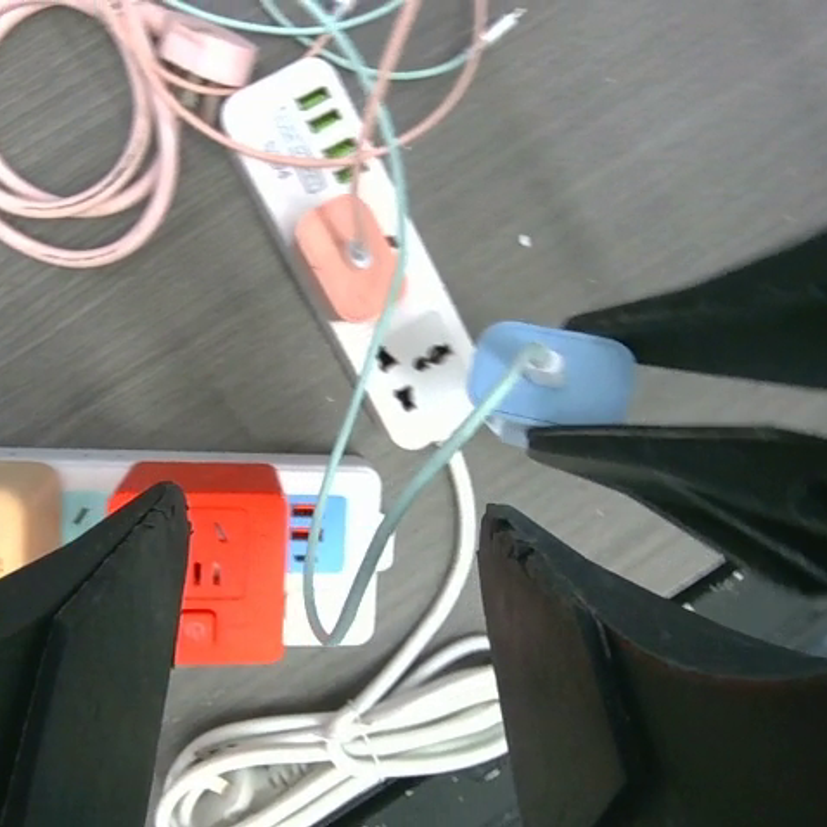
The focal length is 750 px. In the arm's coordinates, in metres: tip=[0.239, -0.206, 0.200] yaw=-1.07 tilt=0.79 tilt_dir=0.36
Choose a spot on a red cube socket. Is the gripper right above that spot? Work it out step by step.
Red cube socket: pixel (229, 632)
Where the gripper would land: (279, 420)
Gap right in the picture ≈ -0.022 m
Gap up in the picture ≈ -0.063 m
Picture right, in the arm's axes = (cos(yaw), sin(yaw)) = (cos(-1.07), sin(-1.07)) = (0.480, -0.877)
Picture up, in the arm's axes = (-sin(yaw), cos(yaw)) = (0.877, 0.480)
Move = gap right × picture right + gap up × picture up = -0.022 × (0.480, -0.877) + (-0.063) × (0.877, 0.480) = (-0.066, -0.011) m
New position = tip + move = (0.239, -0.206) + (-0.066, -0.011) = (0.173, -0.217) m
Distance to move = √((-0.066)² + (-0.011)²) = 0.067 m
Lined up (within 0.02 m)? 0.067 ≥ 0.02, so no
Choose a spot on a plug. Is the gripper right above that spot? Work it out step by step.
Plug: pixel (352, 269)
Where the gripper would land: (279, 420)
Gap right in the picture ≈ 0.021 m
Gap up in the picture ≈ 0.059 m
Picture right, in the arm's axes = (cos(yaw), sin(yaw)) = (cos(-1.07), sin(-1.07)) = (0.480, -0.877)
Picture up, in the arm's axes = (-sin(yaw), cos(yaw)) = (0.877, 0.480)
Move = gap right × picture right + gap up × picture up = 0.021 × (0.480, -0.877) + 0.059 × (0.877, 0.480) = (0.062, 0.010) m
New position = tip + move = (0.239, -0.206) + (0.062, 0.010) = (0.301, -0.196) m
Distance to move = √(0.062² + 0.010²) = 0.063 m
Lined up (within 0.02 m)? 0.063 ≥ 0.02, so no
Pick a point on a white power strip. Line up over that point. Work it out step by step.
White power strip: pixel (270, 111)
Where the gripper would land: (279, 420)
Gap right in the picture ≈ -0.005 m
Gap up in the picture ≈ 0.124 m
Picture right, in the arm's axes = (cos(yaw), sin(yaw)) = (cos(-1.07), sin(-1.07)) = (0.480, -0.877)
Picture up, in the arm's axes = (-sin(yaw), cos(yaw)) = (0.877, 0.480)
Move = gap right × picture right + gap up × picture up = -0.005 × (0.480, -0.877) + 0.124 × (0.877, 0.480) = (0.106, 0.064) m
New position = tip + move = (0.239, -0.206) + (0.106, 0.064) = (0.345, -0.142) m
Distance to move = √(0.106² + 0.064²) = 0.124 m
Lined up before the move (within 0.02 m)? 0.124 ≥ 0.02, so no
